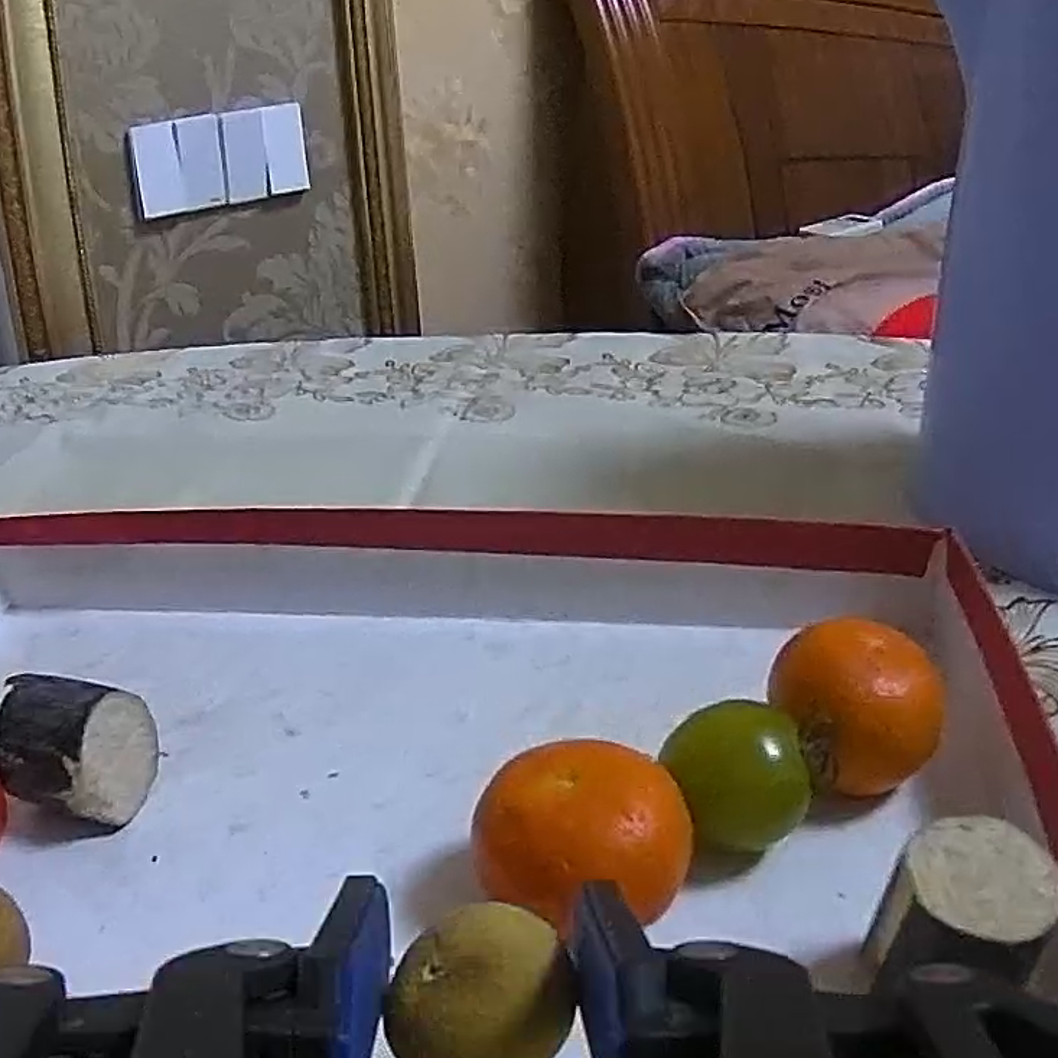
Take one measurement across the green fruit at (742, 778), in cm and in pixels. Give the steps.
Actual size ≈ 3.4 cm
Opposite edges: (711, 705), (771, 847)
Size in the image = √((771 - 711)² + (847 - 705)²) = 154 px
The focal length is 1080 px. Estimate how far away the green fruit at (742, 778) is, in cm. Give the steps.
Depth = focal length × actual size / size in the image = 1080 × 3.4 / 154 = 23.8 cm
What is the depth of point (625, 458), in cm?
44.7
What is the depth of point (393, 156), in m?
1.032
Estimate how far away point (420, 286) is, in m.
1.153
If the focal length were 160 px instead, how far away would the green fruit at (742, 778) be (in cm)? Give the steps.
Depth = focal length × actual size / size in the image = 160 × 3.4 / 154 = 3.5 cm
